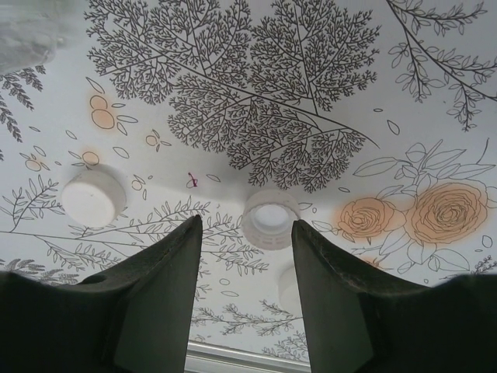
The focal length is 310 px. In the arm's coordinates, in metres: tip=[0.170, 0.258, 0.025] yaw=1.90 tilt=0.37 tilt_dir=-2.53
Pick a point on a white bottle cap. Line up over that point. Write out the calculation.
White bottle cap: pixel (269, 217)
Going straight down, the gripper lands at: (247, 217)
Gap right in the image ≈ 0.010 m
Gap up in the image ≈ 0.000 m
Image right, in the arm's axes = (cos(yaw), sin(yaw)) = (cos(1.90), sin(1.90)) = (-0.323, 0.946)
Image up, in the arm's axes = (-sin(yaw), cos(yaw)) = (-0.946, -0.323)
Move = gap right × image right + gap up × image up = 0.010 × (-0.323, 0.946) + 0.000 × (-0.946, -0.323) = (-0.003, 0.009) m
Target = tip + move = (0.170, 0.258) + (-0.003, 0.009) = (0.167, 0.267) m
Distance to move = √((-0.003)² + 0.009²) = 0.009 m
Lined up before the move (within 0.02 m)? 0.009 < 0.02, so yes
